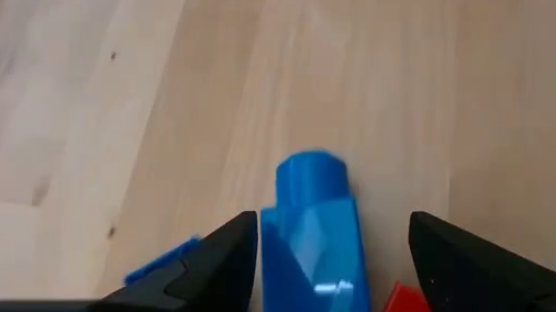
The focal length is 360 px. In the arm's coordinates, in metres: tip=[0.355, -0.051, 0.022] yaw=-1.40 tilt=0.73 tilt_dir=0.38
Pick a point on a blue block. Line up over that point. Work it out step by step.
Blue block: at (313, 269)
Going straight down, the gripper lands at: (332, 233)
Offset right in the image: about -0.006 m
Offset up in the image: about -0.010 m
Image right, in the arm's axes = (cos(yaw), sin(yaw)) = (cos(-1.40), sin(-1.40)) = (0.170, -0.985)
Image up, in the arm's axes = (-sin(yaw), cos(yaw)) = (0.985, 0.170)
Move = offset right * image right + offset up * image up = -0.006 * (0.170, -0.985) + (-0.010) * (0.985, 0.170) = (-0.011, 0.004) m
New position = tip + move = (0.355, -0.051) + (-0.011, 0.004) = (0.344, -0.047) m
Length of the move = sqrt((-0.011)^2 + 0.004^2) = 0.012 m
Lined up already (within 0.02 m)? 0.012 < 0.02, so yes
